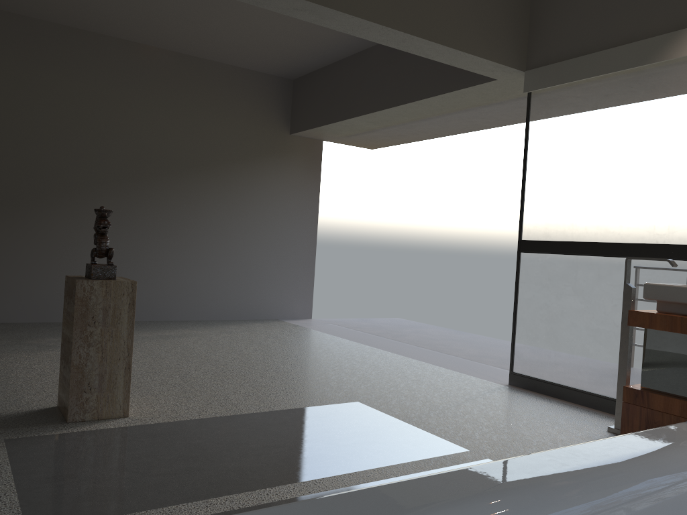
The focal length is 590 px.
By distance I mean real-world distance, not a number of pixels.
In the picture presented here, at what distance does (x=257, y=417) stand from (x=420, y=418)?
3.01ft

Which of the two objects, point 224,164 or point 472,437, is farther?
point 224,164

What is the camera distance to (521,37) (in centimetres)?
433

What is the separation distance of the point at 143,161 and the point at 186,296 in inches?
61.8

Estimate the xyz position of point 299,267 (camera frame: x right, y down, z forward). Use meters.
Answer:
(-0.56, 0.20, 7.58)

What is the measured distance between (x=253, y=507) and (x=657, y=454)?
52.9 inches

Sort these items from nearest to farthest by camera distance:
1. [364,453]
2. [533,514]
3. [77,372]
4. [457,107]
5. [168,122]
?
[533,514]
[364,453]
[77,372]
[457,107]
[168,122]

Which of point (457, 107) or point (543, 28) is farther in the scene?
point (457, 107)

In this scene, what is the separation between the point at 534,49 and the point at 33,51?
471 centimetres

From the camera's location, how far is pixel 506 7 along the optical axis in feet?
13.9

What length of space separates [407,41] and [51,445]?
3076 mm

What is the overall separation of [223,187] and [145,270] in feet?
4.31

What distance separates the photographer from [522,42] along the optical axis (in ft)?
14.2

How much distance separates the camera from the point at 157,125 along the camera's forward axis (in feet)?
21.4

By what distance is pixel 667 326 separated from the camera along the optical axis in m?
2.95

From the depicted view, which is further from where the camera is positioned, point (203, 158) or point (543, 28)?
point (203, 158)

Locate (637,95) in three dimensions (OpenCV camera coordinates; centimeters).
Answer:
(462, -245, 934)

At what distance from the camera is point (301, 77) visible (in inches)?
285

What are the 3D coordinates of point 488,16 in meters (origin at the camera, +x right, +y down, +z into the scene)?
(1.01, -1.64, 4.14)

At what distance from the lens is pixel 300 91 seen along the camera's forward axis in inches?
286

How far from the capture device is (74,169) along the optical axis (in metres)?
6.09

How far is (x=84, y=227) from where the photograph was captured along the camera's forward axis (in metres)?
6.17

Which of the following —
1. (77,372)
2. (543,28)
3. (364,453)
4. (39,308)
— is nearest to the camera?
(364,453)
